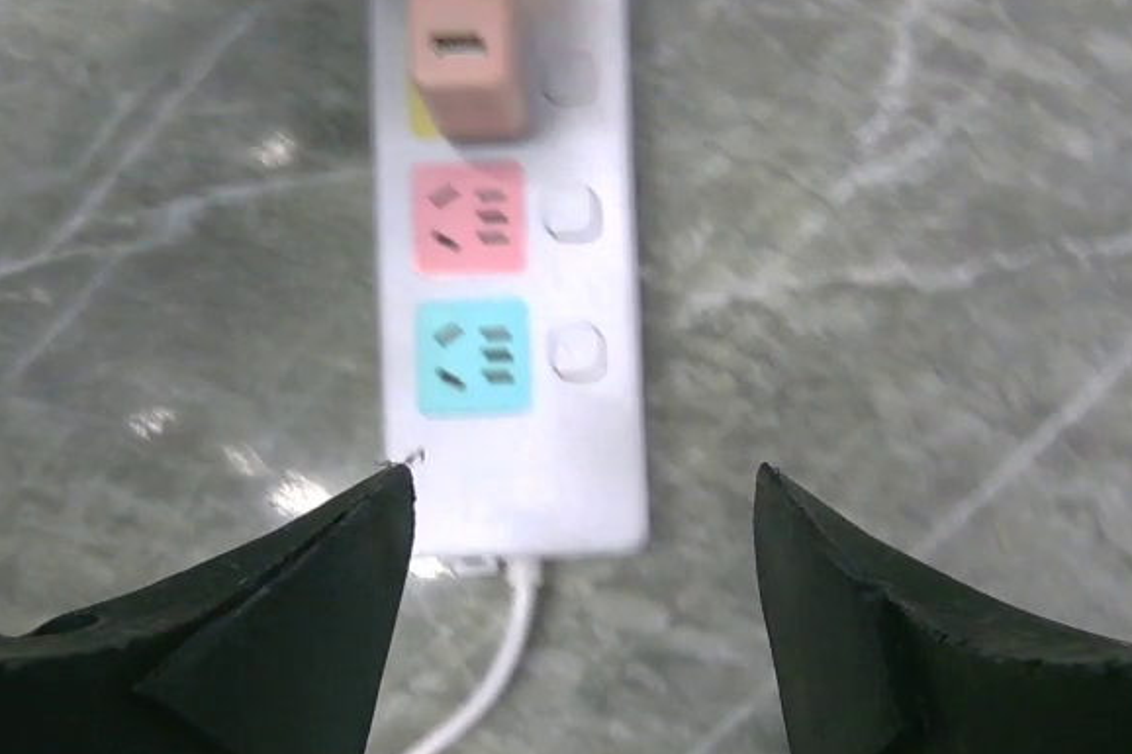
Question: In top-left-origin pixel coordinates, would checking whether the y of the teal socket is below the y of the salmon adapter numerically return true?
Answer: No

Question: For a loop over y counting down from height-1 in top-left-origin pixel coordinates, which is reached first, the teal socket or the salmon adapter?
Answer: The teal socket

